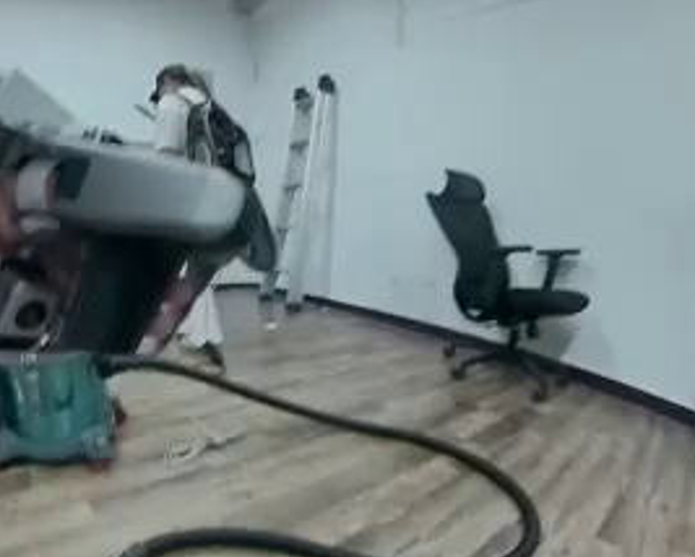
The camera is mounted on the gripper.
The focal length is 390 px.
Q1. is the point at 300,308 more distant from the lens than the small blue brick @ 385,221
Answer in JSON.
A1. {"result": null}

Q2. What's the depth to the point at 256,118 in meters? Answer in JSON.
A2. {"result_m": 4.00}

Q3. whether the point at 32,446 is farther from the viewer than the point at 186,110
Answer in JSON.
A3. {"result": false}

